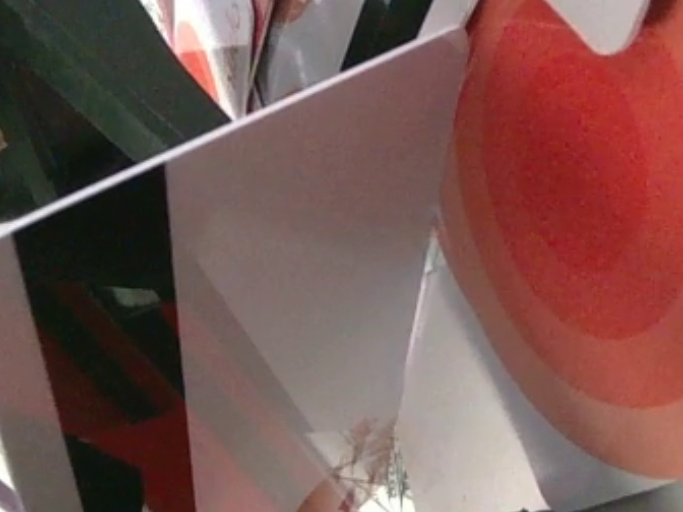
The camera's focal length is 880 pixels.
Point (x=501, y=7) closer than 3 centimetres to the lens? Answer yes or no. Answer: no
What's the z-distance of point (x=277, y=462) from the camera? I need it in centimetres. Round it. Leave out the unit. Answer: 11
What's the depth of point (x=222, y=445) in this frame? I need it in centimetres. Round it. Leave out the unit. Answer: 10
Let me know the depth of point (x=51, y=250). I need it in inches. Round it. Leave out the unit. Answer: 3
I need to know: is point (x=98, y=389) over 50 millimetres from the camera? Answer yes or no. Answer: yes
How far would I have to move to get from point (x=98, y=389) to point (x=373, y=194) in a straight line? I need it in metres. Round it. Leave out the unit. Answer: 0.03
